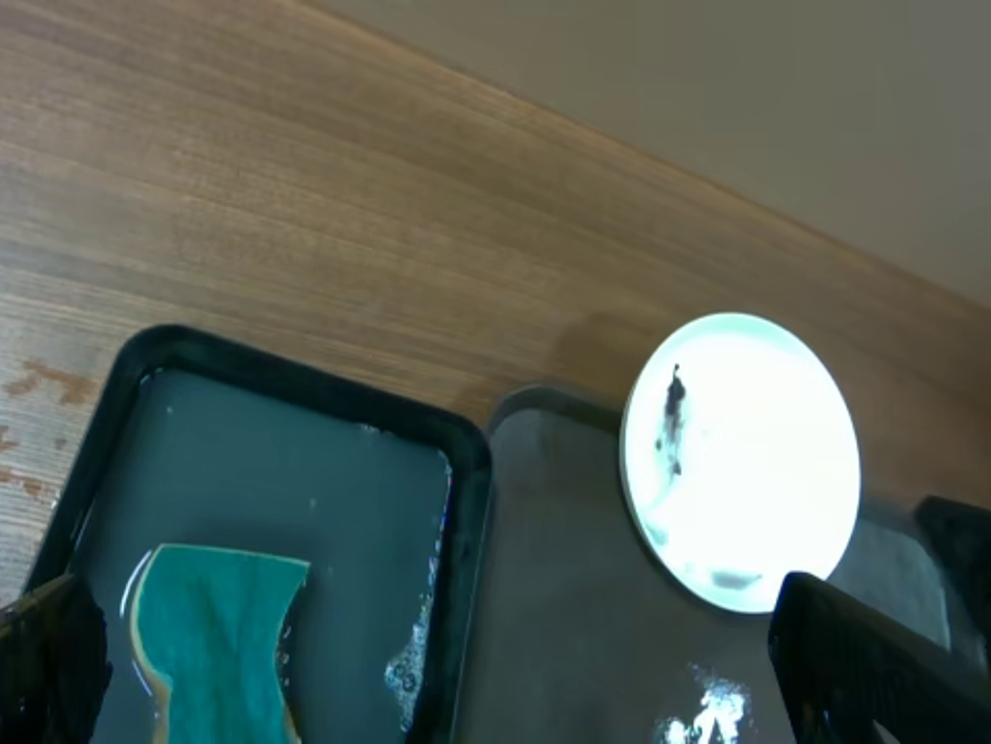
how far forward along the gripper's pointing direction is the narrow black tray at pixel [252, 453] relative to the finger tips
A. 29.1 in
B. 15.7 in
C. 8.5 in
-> C
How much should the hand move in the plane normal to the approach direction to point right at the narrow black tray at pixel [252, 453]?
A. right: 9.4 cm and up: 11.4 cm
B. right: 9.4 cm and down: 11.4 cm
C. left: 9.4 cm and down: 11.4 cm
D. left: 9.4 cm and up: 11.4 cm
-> C
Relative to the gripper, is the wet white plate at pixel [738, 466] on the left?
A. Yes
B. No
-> B
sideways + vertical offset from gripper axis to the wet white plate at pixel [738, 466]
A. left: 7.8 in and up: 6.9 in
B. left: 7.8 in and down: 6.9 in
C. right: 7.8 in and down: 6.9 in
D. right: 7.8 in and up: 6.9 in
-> C
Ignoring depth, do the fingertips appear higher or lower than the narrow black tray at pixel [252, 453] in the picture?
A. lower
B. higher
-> A
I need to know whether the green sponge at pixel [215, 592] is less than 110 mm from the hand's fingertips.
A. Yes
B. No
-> B
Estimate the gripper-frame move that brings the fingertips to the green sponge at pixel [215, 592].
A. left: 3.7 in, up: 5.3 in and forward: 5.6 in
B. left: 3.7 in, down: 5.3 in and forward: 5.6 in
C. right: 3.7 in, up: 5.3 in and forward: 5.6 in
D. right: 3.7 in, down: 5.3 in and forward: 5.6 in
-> B
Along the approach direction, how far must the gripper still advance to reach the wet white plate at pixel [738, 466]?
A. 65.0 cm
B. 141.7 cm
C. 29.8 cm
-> C
